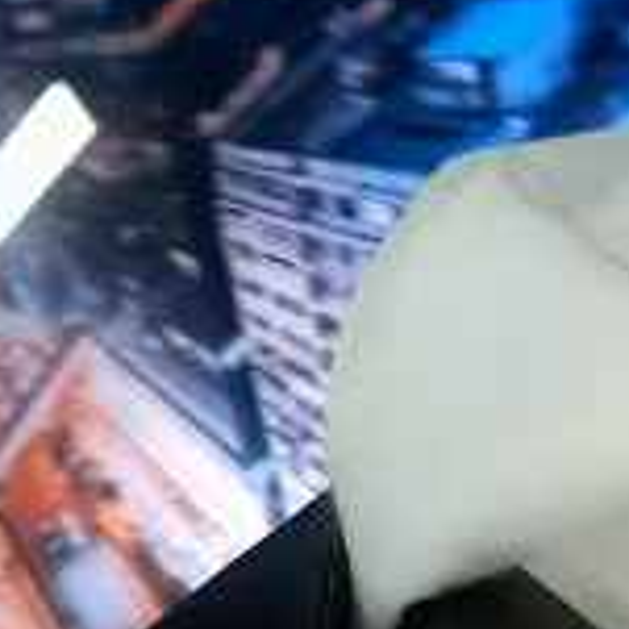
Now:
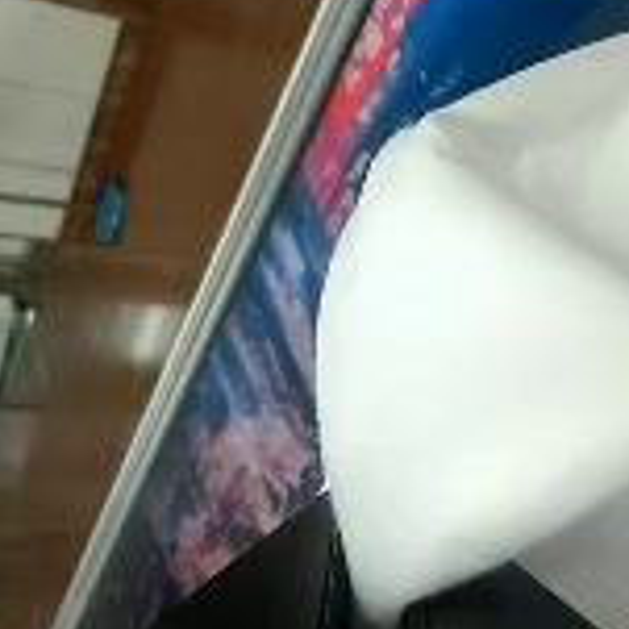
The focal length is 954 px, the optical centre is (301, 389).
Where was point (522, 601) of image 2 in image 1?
on the gripper
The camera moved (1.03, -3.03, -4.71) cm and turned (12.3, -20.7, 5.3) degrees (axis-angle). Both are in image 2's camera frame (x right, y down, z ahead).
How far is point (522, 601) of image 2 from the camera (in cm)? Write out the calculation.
Same point in image 1: it moves with the camera, so can't triangulate
Estimated depth ≈ 12.4 cm
